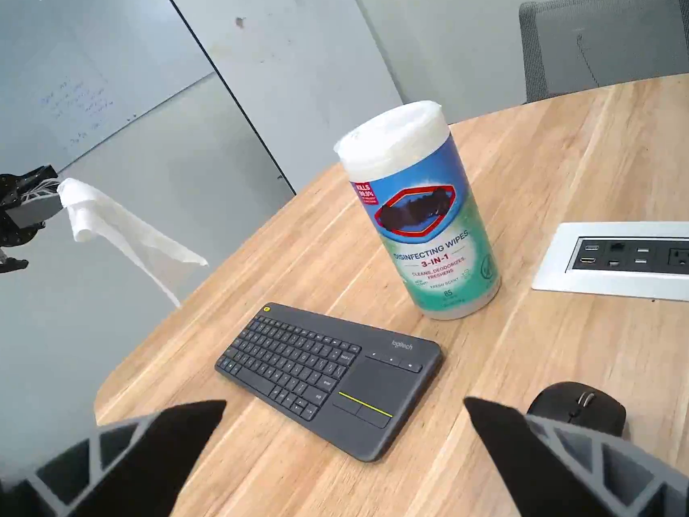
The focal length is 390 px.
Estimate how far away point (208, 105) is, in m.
2.126
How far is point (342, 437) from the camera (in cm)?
37.7
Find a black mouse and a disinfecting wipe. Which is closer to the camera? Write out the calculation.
Black mouse: at (569, 401), depth ≈ 27.0 cm
Disinfecting wipe: at (400, 159), depth ≈ 33.3 cm
Comparison: 27.0 < 33.3
Closer to the camera: black mouse
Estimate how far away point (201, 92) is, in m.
2.089
